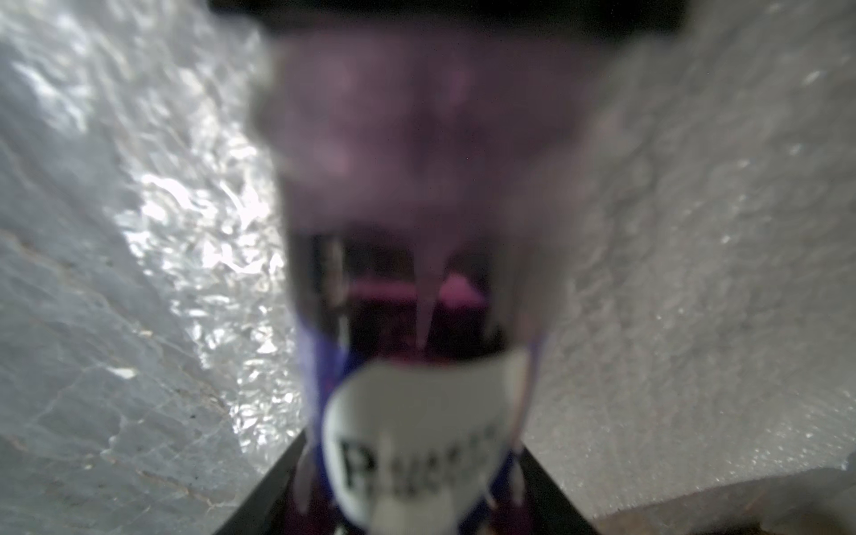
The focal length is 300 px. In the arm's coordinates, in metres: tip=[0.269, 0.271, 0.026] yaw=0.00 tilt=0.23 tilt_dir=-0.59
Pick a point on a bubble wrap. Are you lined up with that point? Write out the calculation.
Bubble wrap: pixel (697, 391)
Spot straight below the gripper: (407, 395)
Error right in the image: about 0.137 m
Error up in the image: about -0.027 m
Image right, in the arm's axes = (cos(yaw), sin(yaw)) = (cos(0.00), sin(0.00)) = (1.000, 0.000)
Image up, in the arm's axes = (-sin(yaw), cos(yaw)) = (0.000, 1.000)
Move = error right * image right + error up * image up = 0.137 * (1.000, 0.000) + (-0.027) * (0.000, 1.000) = (0.137, -0.027) m
Goal = tip + move = (0.269, 0.271) + (0.137, -0.027) = (0.406, 0.244) m
Distance to move = sqrt(0.137^2 + (-0.027)^2) = 0.140 m
Lined up (within 0.02 m)? 0.140 >= 0.02, so no
